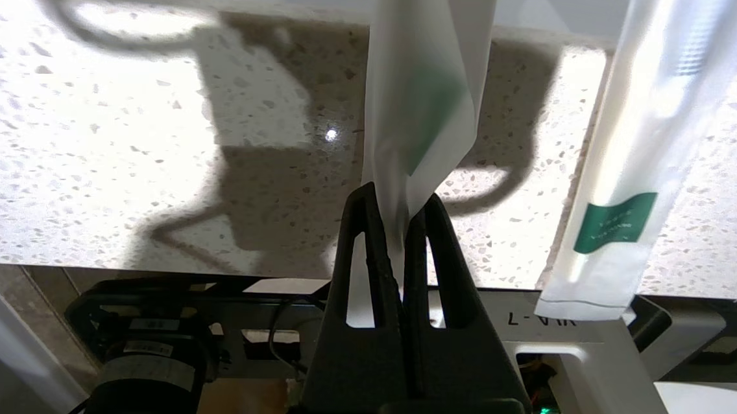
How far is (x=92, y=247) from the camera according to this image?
0.186 m

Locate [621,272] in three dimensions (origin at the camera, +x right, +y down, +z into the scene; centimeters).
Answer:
(11.1, 2.9, 18.8)

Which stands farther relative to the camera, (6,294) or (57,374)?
(57,374)

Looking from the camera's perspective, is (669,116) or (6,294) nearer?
(669,116)

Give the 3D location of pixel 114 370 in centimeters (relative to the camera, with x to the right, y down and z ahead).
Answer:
(-19.6, 12.5, 31.2)

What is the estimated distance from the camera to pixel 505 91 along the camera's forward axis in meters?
0.140

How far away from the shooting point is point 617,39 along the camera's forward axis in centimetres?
13.6

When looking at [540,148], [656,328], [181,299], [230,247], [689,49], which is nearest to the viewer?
[689,49]

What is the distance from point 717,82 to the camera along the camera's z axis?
13.0 centimetres

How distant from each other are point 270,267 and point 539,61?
14.1cm

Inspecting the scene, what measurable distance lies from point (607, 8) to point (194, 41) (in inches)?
4.99

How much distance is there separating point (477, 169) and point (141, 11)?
12.2 centimetres

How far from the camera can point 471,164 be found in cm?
16.1

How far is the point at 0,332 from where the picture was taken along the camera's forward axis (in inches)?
24.18

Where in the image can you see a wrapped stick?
[425,102]

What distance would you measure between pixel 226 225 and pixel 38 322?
0.633m

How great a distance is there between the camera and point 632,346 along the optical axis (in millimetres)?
341

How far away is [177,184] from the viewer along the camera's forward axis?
0.534 feet
